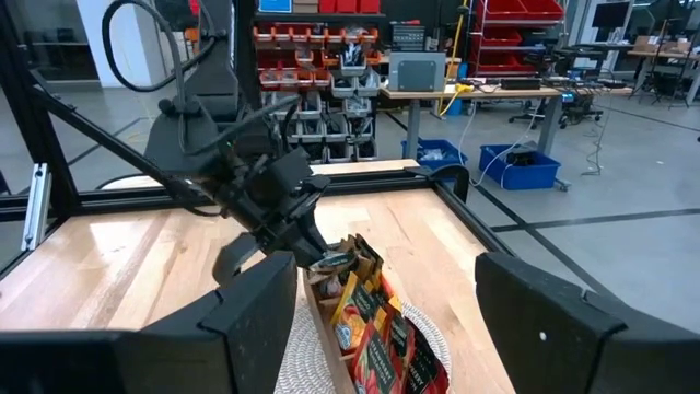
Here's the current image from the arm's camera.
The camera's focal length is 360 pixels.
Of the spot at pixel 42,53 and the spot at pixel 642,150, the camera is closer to the spot at pixel 642,150.
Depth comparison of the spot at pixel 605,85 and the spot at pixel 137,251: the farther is the spot at pixel 605,85.
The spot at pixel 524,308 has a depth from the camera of 0.08 meters.
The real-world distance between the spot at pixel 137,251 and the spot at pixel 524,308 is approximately 0.62 meters.
